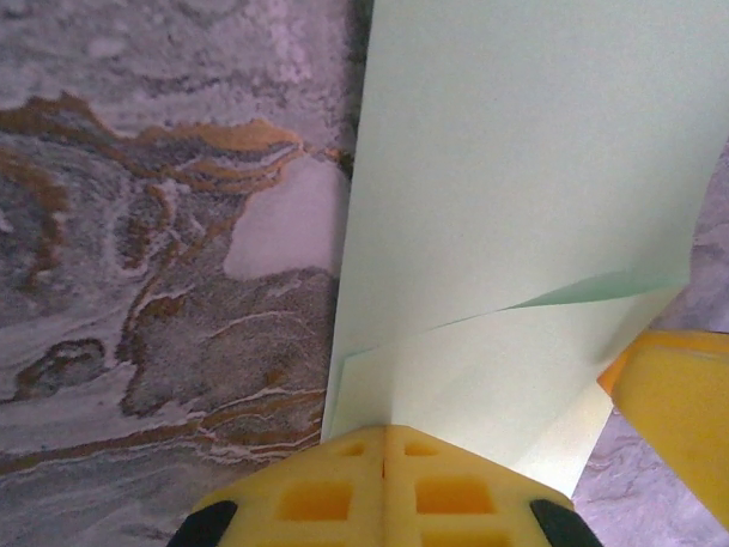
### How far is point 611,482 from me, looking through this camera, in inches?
6.8

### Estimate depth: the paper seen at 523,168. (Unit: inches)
3.1

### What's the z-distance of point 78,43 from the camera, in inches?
1.7

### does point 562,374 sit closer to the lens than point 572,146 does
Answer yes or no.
no

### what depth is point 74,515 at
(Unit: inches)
2.6

